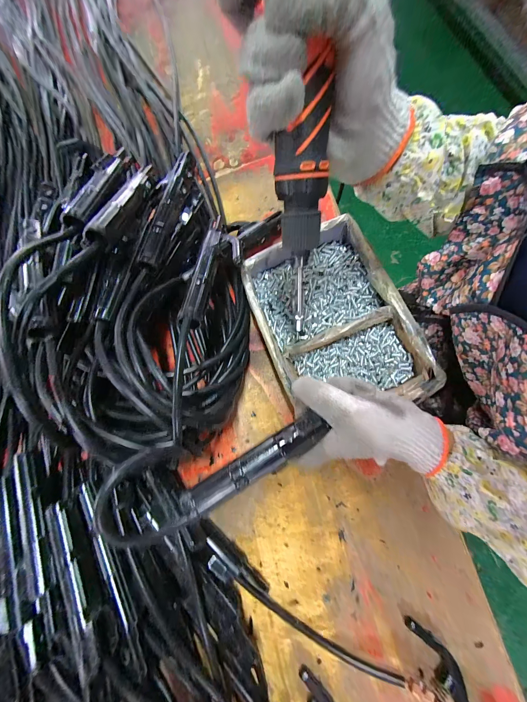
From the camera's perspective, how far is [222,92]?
20.27 inches

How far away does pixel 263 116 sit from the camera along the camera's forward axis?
0.16m

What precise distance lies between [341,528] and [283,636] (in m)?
0.14

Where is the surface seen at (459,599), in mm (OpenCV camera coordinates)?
(219, 277, 291)

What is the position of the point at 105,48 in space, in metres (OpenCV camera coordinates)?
(-0.318, -0.609, 0.524)

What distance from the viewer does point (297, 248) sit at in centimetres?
20.7

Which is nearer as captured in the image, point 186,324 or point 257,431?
point 186,324

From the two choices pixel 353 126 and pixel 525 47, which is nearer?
pixel 353 126

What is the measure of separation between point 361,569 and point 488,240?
39.1cm

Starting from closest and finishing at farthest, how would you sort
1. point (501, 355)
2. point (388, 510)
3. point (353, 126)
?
point (353, 126), point (501, 355), point (388, 510)

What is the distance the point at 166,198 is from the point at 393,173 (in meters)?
0.29

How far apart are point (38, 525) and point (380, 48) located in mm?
495

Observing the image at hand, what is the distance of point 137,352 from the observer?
295mm

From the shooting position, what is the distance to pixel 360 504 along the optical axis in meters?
0.33

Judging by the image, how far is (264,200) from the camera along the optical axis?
447 mm

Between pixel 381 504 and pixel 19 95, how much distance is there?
100.5cm

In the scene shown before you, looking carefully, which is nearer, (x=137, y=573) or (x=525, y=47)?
(x=137, y=573)

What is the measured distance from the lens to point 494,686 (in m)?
0.27

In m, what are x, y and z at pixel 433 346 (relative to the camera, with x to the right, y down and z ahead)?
(0.217, -0.006, 0.332)

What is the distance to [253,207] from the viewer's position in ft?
1.46

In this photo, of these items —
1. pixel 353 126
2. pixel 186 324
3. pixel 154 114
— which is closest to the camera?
pixel 353 126

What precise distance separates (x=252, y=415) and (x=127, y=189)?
0.34 metres

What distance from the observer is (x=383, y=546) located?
0.32m
